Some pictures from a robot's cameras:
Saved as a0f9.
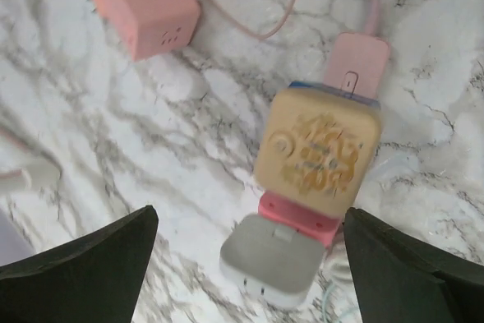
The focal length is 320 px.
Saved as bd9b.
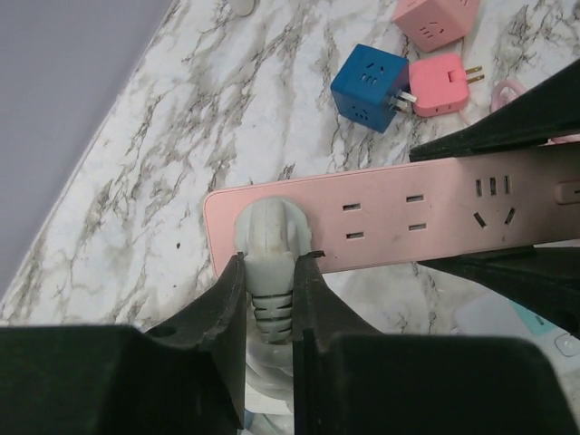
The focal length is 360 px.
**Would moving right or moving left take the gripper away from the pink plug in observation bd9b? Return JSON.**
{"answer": "left"}

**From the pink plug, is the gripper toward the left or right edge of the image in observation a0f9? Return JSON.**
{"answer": "right"}

